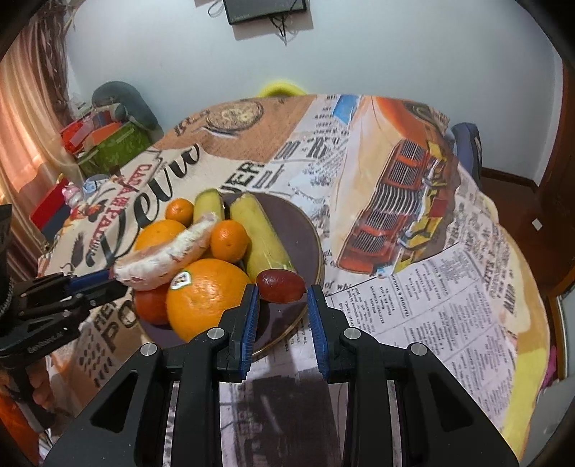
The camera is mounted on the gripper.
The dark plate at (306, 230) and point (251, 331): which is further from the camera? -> the dark plate at (306, 230)
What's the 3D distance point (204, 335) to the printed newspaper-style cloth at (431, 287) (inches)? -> about 7.0 inches
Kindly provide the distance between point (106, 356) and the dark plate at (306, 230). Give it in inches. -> about 9.7 inches
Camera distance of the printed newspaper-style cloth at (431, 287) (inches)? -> about 6.1 inches
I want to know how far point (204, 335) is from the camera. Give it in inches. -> about 2.9 inches
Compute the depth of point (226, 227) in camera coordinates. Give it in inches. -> about 6.4 inches
